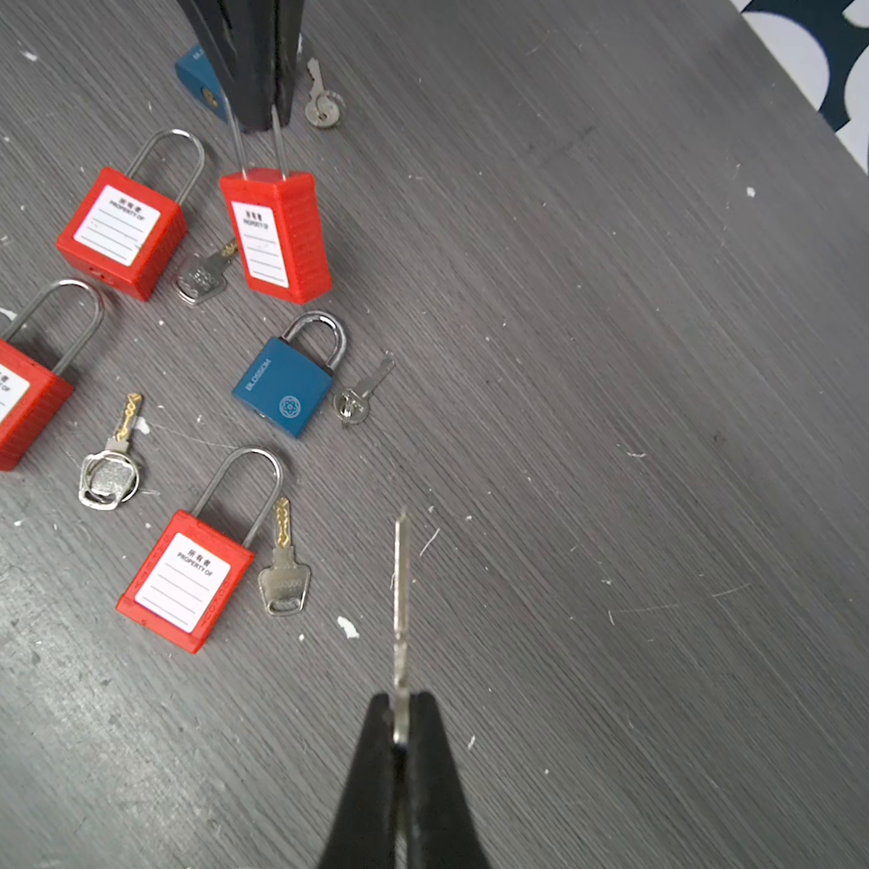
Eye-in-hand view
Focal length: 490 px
- Wider than 1.6 cm? I mean the blue padlock at pixel <284, 384>. Reply YES or NO.
- YES
- How far off is the blue padlock at pixel <284, 384> from whoever took this picture? Round it. Tell me briefly.
- Estimated at 24 cm.
- how long is the thing, the blue padlock at pixel <284, 384>
Round it. Tell me briefly.
- It measures roughly 6 cm.
- What's the depth of the silver key at pixel <353, 400> in this frame? Round it. Tell me briefly.
- Looks like 26 cm.
